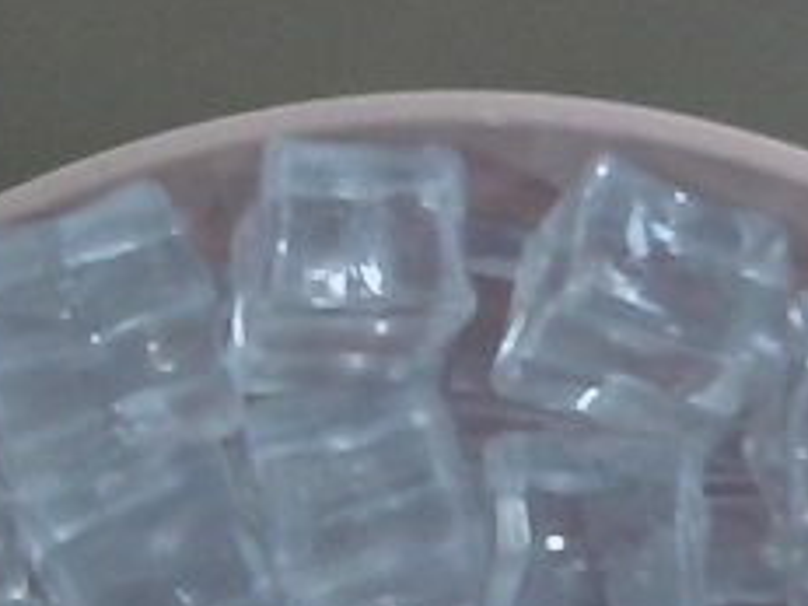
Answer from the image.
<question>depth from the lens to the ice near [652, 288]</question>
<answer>The ice near [652, 288] sits about 6.5 inches away.</answer>
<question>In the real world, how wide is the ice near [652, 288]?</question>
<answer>Something like 1.1 inches.</answer>
